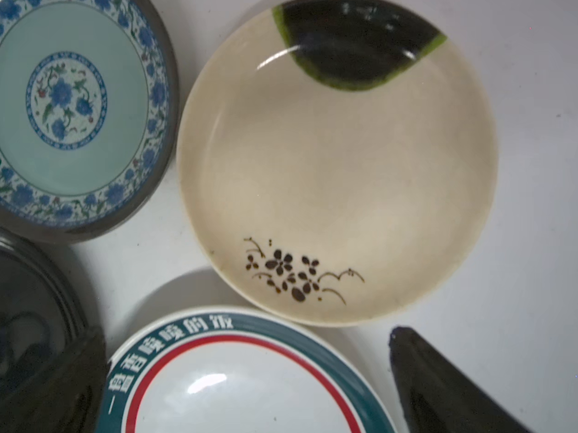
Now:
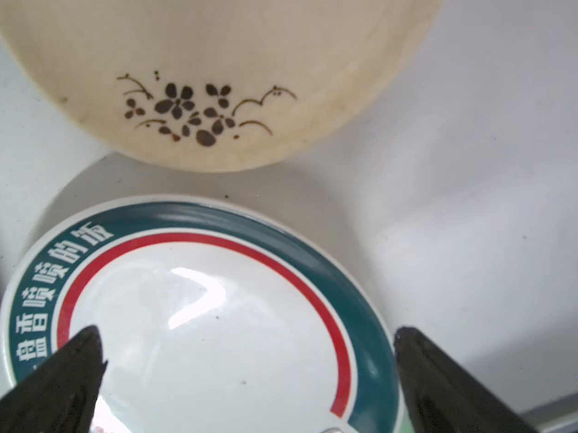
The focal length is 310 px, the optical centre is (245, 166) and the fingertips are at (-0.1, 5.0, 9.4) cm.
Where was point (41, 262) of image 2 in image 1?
[149, 337]
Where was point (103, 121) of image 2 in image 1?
[233, 269]
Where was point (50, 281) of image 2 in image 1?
[148, 352]
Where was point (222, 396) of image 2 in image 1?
out of view
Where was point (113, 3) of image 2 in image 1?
[251, 192]
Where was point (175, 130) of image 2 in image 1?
[277, 284]
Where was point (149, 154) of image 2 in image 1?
[261, 300]
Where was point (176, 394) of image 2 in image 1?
out of view
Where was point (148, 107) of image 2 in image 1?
[261, 263]
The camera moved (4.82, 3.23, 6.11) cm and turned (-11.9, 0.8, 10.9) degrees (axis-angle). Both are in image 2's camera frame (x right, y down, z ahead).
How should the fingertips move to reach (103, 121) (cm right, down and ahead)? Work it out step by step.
Same point in image 1: (233, 269)
Lens distortion: small
Corrected for the turn = (233, 269) rotated by (11.9, -0.8, -10.9) degrees = (242, 202)
Parallax in x = 242 − 103 = 139 px
Pixels from centre = 242 − 245 = -3 px
Depth = (focal length × move right − pixels from centre × move ahead) ÷ parallax = (310 × 4.82 − (-3) × 6.11) ÷ 139 = (1494.2 − (-18.33)) ÷ 139 = 1512.53 ÷ 139 = 10.9 cm
Right of the camera = (x − centre x) × depth ÷ focal length = (103 − 245) × 10.9 ÷ 310 = -5.0 cm
Down from the camera = (y − centre y) × depth ÷ focal length = (121 − 166) × 10.9 ÷ 310 = -1.6 cm
Offset = (right, down, depth) − fingertips = (-5.0, -1.6, 10.9) − (-0.1, 5.0, 9.4) = (-4.9, -6.6, 1.5) cm
If I closed now, would that point be between the fingertips? no
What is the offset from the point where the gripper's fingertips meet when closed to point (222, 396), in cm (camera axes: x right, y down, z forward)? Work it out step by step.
Same point in image 1: out of view, so can't triangulate
Depth by eye ≈ 15.1 cm
Right of the camera ≈ -1.1 cm
Down from the camera ≈ 10.6 cm
Offset = (right, down, depth) − fingertips = (-1.1, 10.6, 15.1) − (-0.1, 5.0, 9.4) = (-1.0, 5.6, 5.7) cm
If I closed now, would that point be between the fingertips? no
